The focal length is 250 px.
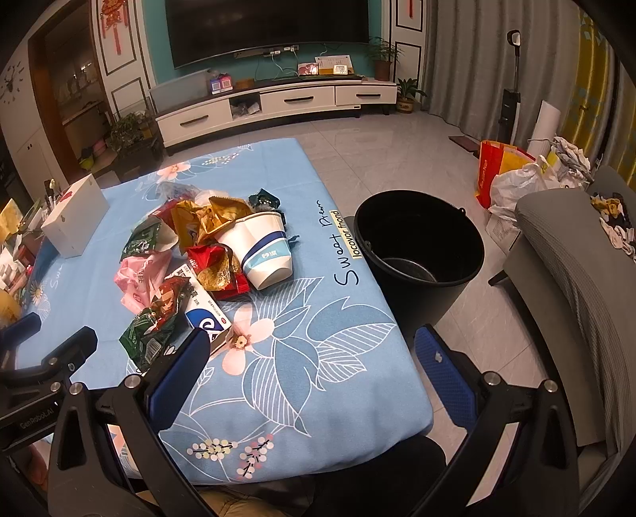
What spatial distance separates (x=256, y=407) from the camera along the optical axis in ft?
0.710

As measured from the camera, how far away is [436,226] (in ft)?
1.421

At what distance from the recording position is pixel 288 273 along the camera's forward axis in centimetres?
29.4

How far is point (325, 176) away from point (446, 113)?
5.836 feet

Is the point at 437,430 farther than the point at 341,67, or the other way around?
the point at 341,67

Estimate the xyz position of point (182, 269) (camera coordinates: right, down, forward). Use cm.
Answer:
(-18.7, 1.5, 30.8)

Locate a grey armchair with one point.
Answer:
[576, 286]

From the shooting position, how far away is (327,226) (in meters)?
0.377

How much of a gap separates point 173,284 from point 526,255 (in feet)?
2.912

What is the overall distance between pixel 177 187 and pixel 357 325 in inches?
13.80

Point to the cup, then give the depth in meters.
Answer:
(262, 248), 0.289 meters

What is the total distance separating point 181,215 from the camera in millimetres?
274

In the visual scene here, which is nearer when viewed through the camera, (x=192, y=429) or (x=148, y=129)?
(x=192, y=429)

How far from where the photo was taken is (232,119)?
1590 mm

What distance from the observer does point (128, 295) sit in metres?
0.261

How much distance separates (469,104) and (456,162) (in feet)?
2.935

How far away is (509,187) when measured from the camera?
714mm

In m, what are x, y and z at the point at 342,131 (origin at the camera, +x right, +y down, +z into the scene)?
(0.205, -0.947, 1.653)

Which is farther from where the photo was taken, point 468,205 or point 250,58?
point 250,58
